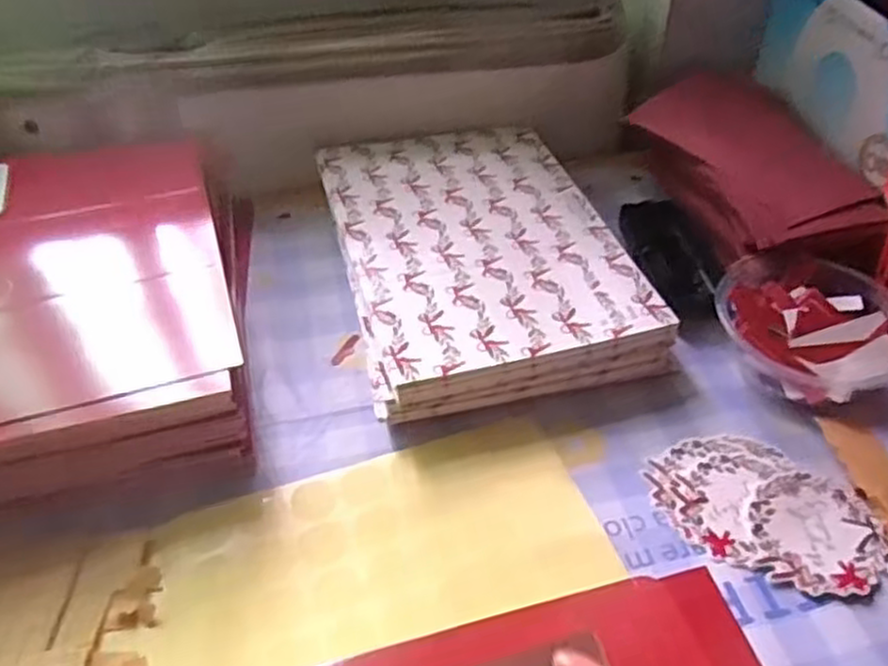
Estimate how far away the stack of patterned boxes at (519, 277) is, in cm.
52.6
